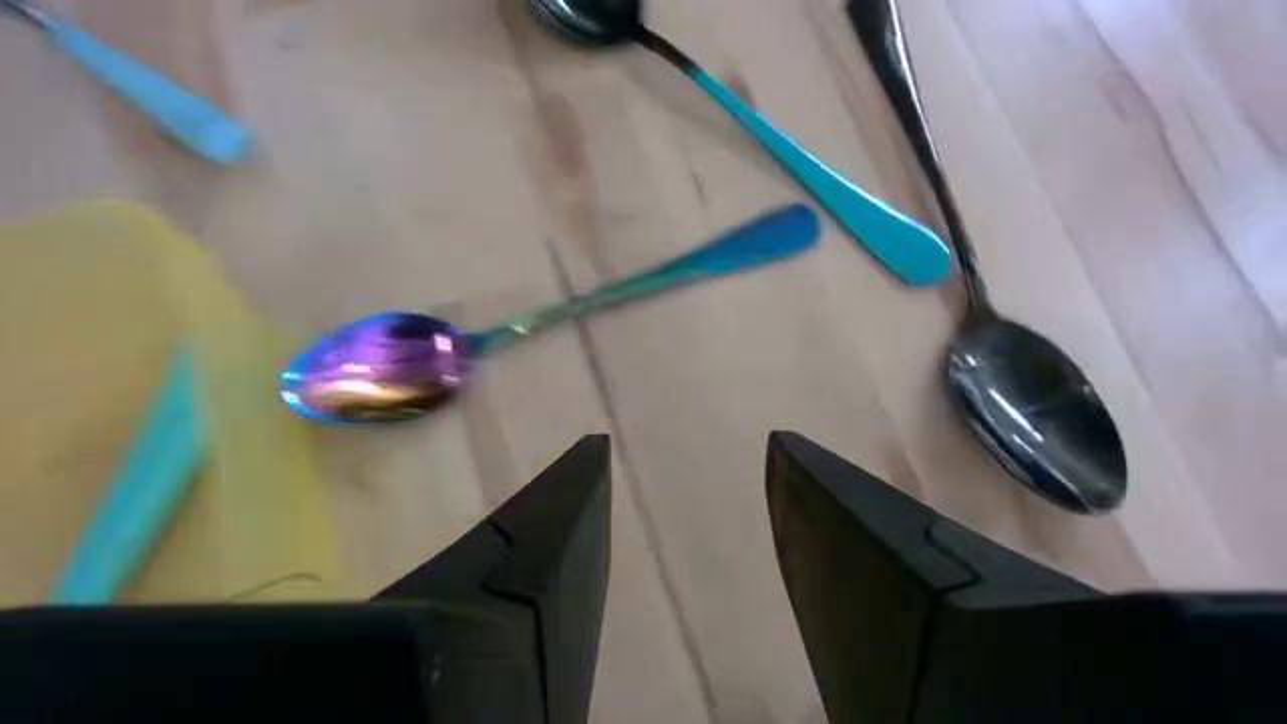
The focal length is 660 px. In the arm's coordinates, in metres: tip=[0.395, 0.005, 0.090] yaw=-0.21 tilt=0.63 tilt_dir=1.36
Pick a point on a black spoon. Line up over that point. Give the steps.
Black spoon: pixel (1038, 419)
Going straight down, the gripper lands at: (675, 501)
Offset right in the image ≈ 0.113 m
Offset up in the image ≈ 0.024 m
Image right, in the arm's axes = (cos(yaw), sin(yaw)) = (cos(-0.21), sin(-0.21)) = (0.978, -0.208)
Image up, in the arm's axes = (-sin(yaw), cos(yaw)) = (0.208, 0.978)
Move = offset right * image right + offset up * image up = 0.113 * (0.978, -0.208) + 0.024 * (0.208, 0.978) = (0.116, 0.000) m
Goal = tip + move = (0.395, 0.005) + (0.116, 0.000) = (0.511, 0.005) m
Length of the move = sqrt(0.116^2 + 0.000^2) = 0.116 m
Already lined up (within 0.02 m)? 0.116 >= 0.02, so no
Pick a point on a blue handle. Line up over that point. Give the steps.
Blue handle: pixel (899, 242)
Going straight down, the gripper lands at: (675, 501)
Offset right in the image ≈ 0.078 m
Offset up in the image ≈ 0.086 m
Image right, in the arm's axes = (cos(yaw), sin(yaw)) = (cos(-0.21), sin(-0.21)) = (0.978, -0.208)
Image up, in the arm's axes = (-sin(yaw), cos(yaw)) = (0.208, 0.978)
Move = offset right * image right + offset up * image up = 0.078 * (0.978, -0.208) + 0.086 * (0.208, 0.978) = (0.094, 0.068) m
Goal = tip + move = (0.395, 0.005) + (0.094, 0.068) = (0.489, 0.073) m
Length of the move = sqrt(0.094^2 + 0.068^2) = 0.116 m
Already lined up (within 0.02 m)? 0.116 >= 0.02, so no
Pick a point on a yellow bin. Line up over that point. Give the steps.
Yellow bin: pixel (117, 294)
Going straight down, the gripper lands at: (675, 501)
Offset right in the image ≈ -0.180 m
Offset up in the image ≈ 0.064 m
Image right, in the arm's axes = (cos(yaw), sin(yaw)) = (cos(-0.21), sin(-0.21)) = (0.978, -0.208)
Image up, in the arm's axes = (-sin(yaw), cos(yaw)) = (0.208, 0.978)
Move = offset right * image right + offset up * image up = -0.180 * (0.978, -0.208) + 0.064 * (0.208, 0.978) = (-0.163, 0.100) m
Goal = tip + move = (0.395, 0.005) + (-0.163, 0.100) = (0.232, 0.105) m
Length of the move = sqrt((-0.163)^2 + 0.100^2) = 0.191 m
Already lined up (within 0.02 m)? 0.191 >= 0.02, so no
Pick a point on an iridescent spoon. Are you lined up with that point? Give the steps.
Iridescent spoon: pixel (383, 371)
Going straight down, the gripper lands at: (675, 501)
Offset right in the image ≈ -0.085 m
Offset up in the image ≈ 0.035 m
Image right, in the arm's axes = (cos(yaw), sin(yaw)) = (cos(-0.21), sin(-0.21)) = (0.978, -0.208)
Image up, in the arm's axes = (-sin(yaw), cos(yaw)) = (0.208, 0.978)
Move = offset right * image right + offset up * image up = -0.085 * (0.978, -0.208) + 0.035 * (0.208, 0.978) = (-0.076, 0.052) m
Goal = tip + move = (0.395, 0.005) + (-0.076, 0.052) = (0.319, 0.057) m
Length of the move = sqrt((-0.076)^2 + 0.052^2) = 0.092 m
Lined up (within 0.02 m)? 0.092 >= 0.02, so no
